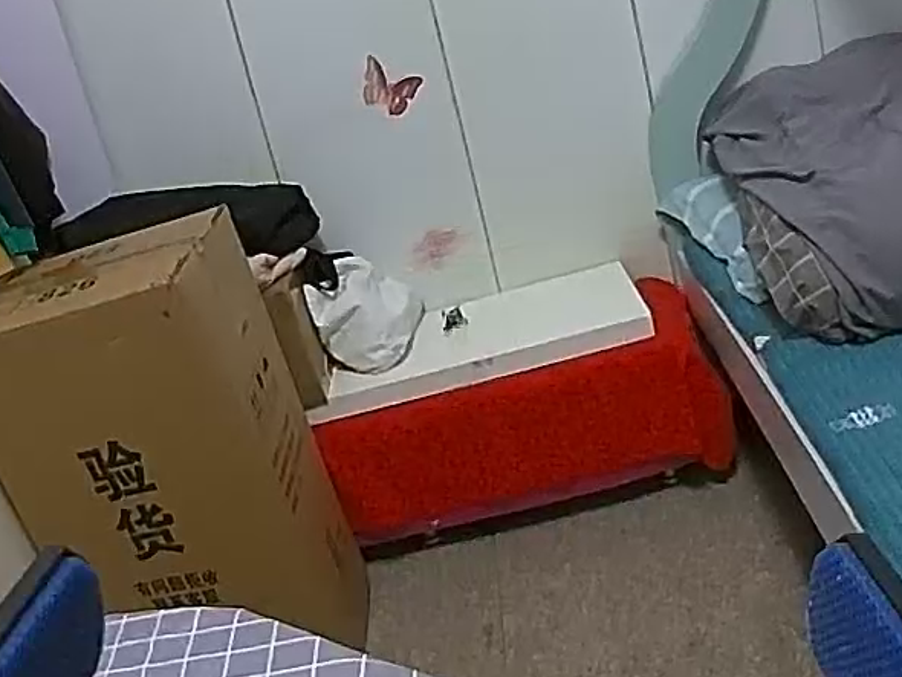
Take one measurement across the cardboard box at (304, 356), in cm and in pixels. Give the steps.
Actual size ≈ 24.8 cm
Opposite edges: (280, 282), (320, 405)
Size in the image = √((320 - 280)² + (405 - 282)²) = 129 px
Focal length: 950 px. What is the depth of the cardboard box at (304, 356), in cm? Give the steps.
Depth = focal length × actual size / size in the image = 950 × 24.8 / 129 = 182.6 cm
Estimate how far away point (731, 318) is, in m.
1.608
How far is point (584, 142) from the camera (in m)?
1.946
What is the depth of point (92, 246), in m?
1.584
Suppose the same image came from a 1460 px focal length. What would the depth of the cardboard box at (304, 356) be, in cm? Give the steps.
Depth = focal length × actual size / size in the image = 1460 × 24.8 / 129 = 280.7 cm
